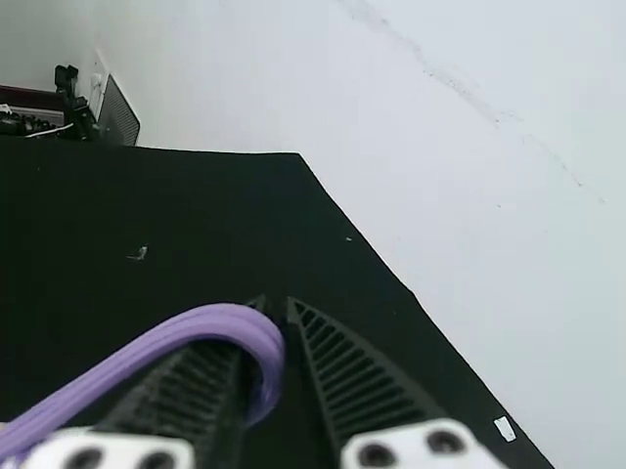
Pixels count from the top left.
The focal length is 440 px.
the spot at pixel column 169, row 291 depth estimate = 364 mm
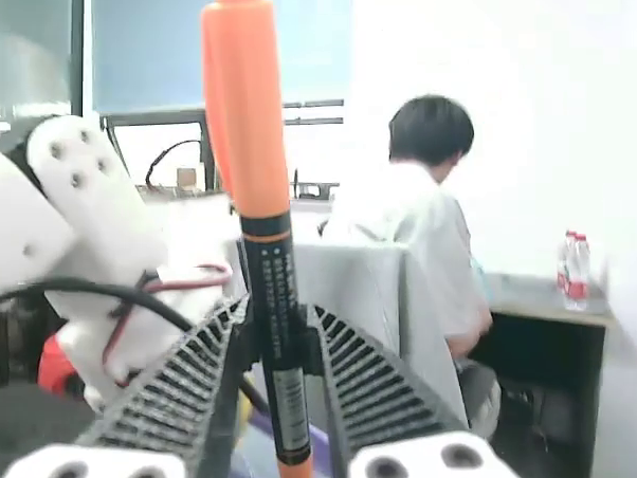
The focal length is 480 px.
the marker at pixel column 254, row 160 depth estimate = 100 mm
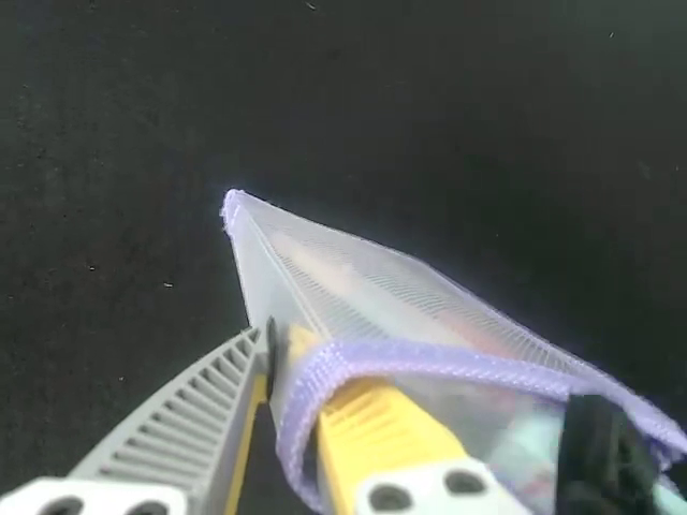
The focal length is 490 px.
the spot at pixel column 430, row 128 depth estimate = 343 mm
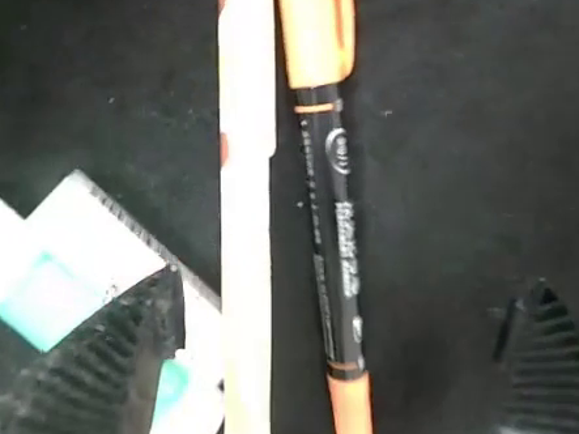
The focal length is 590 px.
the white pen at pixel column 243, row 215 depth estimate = 136 mm
